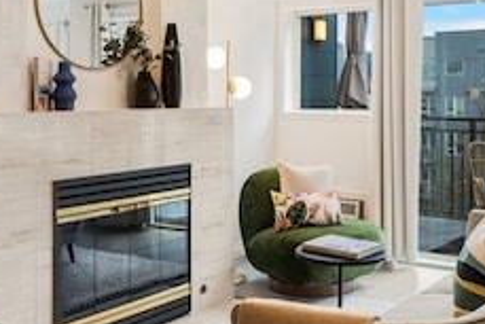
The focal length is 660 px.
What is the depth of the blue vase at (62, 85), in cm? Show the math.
Edges: (64, 59), (63, 111)
True size ≈ 26.3 cm
Apparent size = √((64 − 63)² + (111 − 59)²) = 52 px
Distance from the camera = focal length × true size / apparent size = 660 × 26.3 / 52 = 333.8 cm
